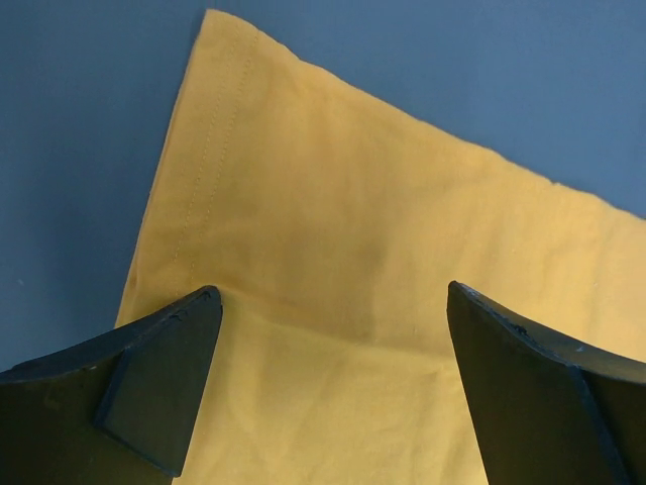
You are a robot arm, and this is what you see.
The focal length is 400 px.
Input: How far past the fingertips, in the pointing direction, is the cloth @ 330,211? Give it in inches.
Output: Approx. 1.4 in.
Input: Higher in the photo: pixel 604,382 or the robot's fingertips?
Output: The robot's fingertips.
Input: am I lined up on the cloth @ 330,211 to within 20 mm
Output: Yes.
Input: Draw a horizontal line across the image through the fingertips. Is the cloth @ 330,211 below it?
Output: No.
